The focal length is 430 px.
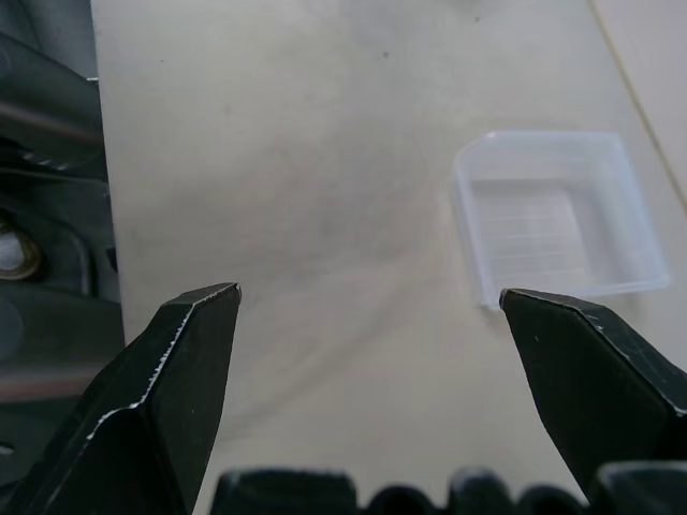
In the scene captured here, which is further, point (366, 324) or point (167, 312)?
point (366, 324)

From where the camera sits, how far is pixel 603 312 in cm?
7.5

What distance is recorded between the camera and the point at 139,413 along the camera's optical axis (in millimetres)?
57

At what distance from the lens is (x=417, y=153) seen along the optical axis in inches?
10.74

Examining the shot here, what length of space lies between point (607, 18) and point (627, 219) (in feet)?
0.628

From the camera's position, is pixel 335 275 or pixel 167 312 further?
pixel 335 275

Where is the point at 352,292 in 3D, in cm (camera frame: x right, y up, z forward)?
(0.8, -1.9, 23.4)

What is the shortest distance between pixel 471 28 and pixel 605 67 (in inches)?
4.66

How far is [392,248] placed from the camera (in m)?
0.249

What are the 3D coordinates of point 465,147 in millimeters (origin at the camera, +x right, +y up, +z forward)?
(84, 73, 283)

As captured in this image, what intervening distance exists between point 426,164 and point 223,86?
13.4cm

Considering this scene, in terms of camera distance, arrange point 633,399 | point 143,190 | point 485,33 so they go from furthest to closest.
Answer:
point 485,33, point 143,190, point 633,399

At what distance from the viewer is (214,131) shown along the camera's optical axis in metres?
0.246

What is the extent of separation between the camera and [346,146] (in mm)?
263

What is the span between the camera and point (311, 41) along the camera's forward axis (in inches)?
11.10

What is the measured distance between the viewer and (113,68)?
24.4 centimetres

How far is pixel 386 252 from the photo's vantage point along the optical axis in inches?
9.72

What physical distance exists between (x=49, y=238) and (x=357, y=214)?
2.497 feet

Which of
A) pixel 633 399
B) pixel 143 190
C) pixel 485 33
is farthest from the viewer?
pixel 485 33

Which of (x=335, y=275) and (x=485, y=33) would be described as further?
(x=485, y=33)

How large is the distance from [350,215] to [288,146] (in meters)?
0.056

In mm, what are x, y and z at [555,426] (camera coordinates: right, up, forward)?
(42, -33, 83)
